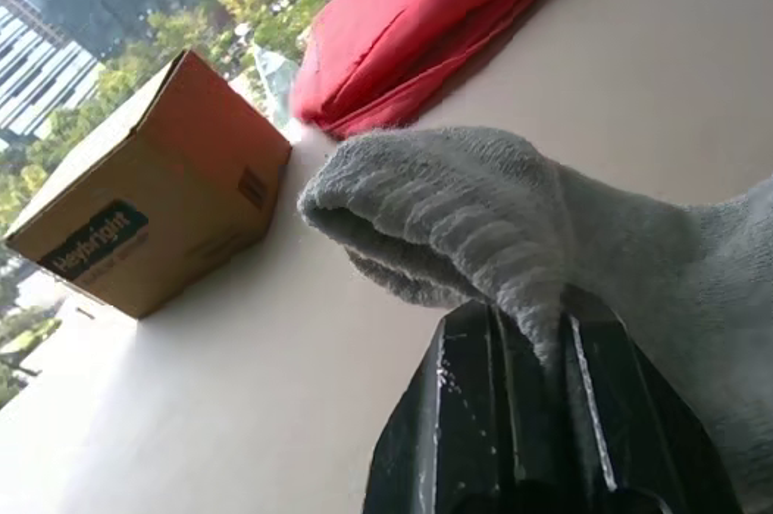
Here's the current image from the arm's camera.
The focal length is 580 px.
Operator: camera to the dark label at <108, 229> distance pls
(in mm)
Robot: About 347 mm
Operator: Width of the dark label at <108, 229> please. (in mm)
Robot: About 22 mm
